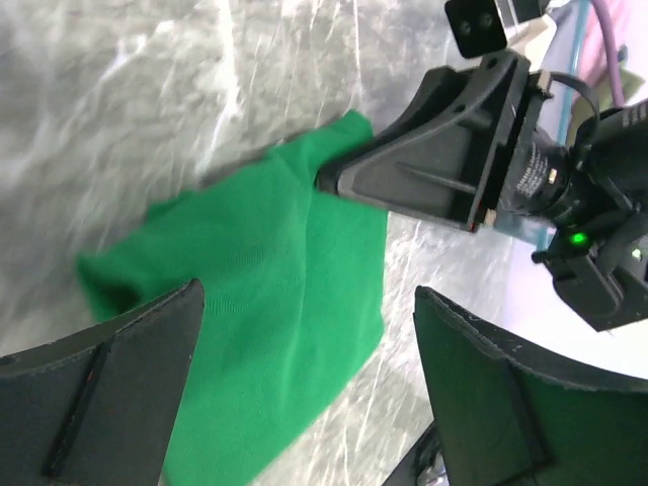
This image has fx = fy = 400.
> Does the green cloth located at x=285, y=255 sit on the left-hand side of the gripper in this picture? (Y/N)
Y
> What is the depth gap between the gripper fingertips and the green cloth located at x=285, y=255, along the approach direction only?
Around 1.8 in
